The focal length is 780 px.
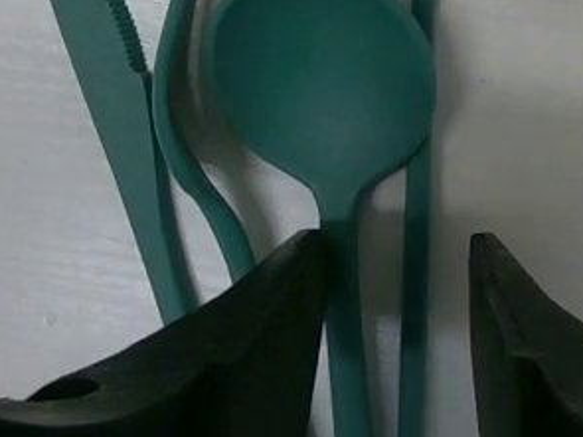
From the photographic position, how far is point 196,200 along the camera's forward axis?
0.155 m

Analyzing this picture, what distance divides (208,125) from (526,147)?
0.063 metres

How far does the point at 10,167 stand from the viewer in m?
0.173

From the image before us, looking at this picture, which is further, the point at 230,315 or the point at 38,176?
the point at 38,176

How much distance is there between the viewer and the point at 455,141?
146 mm

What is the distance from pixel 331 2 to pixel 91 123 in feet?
0.193

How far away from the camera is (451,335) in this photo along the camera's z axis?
15.9 cm

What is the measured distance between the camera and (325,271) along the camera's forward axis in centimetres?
15.1

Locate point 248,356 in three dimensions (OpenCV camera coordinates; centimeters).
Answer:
(-0.5, 1.6, 9.2)

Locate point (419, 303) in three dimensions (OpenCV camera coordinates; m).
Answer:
(0.026, 0.017, 0.157)

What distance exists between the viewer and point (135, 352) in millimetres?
94

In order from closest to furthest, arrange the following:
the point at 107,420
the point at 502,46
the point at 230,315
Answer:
the point at 107,420 < the point at 230,315 < the point at 502,46

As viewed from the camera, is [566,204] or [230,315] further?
[566,204]

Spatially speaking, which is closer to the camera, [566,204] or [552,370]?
[552,370]

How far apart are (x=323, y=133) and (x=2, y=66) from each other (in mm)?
69

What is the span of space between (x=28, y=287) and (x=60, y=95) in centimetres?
4.4

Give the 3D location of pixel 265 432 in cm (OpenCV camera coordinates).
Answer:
(-0.3, 2.7, 10.3)

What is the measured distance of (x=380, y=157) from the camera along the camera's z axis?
142mm

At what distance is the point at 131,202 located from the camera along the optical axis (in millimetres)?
166

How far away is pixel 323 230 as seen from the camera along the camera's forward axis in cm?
15.2

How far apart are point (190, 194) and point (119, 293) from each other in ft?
0.112

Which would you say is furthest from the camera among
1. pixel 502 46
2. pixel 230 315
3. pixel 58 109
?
pixel 58 109
